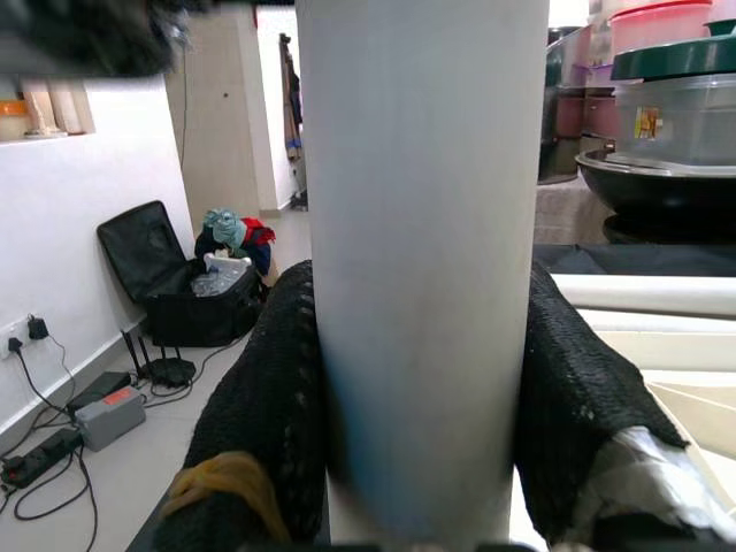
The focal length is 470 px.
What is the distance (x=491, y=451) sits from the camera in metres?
0.07

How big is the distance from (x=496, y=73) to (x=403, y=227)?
22 mm

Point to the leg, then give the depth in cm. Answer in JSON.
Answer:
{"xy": [421, 230], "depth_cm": 5.8}

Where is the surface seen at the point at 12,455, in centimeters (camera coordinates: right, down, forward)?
(-91.3, 46.9, 117.9)

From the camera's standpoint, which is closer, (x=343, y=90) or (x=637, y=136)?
(x=343, y=90)

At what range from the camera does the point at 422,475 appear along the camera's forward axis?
0.07 metres

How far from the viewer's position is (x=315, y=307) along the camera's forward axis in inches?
2.95

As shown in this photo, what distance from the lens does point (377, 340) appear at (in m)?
0.06

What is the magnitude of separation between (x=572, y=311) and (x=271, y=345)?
0.05 meters

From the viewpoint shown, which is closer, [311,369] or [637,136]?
[311,369]

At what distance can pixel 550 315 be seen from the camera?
0.07 metres

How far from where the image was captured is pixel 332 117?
0.197 ft

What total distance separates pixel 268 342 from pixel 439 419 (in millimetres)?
27

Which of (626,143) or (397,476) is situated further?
(626,143)

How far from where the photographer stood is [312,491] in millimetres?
62

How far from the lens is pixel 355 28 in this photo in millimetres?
54

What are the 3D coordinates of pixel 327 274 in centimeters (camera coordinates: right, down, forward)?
(-0.6, 0.0, 6.5)

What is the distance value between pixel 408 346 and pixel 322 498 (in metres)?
0.03
